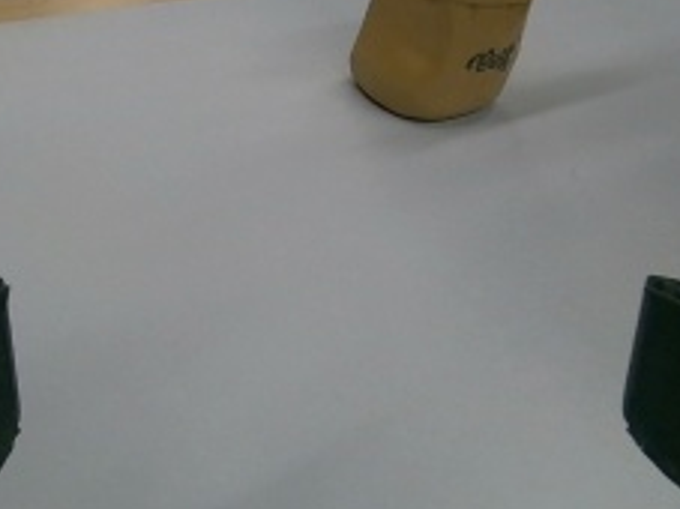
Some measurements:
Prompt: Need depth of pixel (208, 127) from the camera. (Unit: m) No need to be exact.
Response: Approx. 0.30 m.

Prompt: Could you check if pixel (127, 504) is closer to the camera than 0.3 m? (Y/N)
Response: Y.

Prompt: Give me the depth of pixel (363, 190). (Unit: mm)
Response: Approx. 282 mm.

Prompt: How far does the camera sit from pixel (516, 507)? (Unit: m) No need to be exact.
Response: Approx. 0.18 m.

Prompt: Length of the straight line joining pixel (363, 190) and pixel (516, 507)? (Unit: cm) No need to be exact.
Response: Approx. 14 cm.

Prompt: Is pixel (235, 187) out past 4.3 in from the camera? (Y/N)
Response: Y.

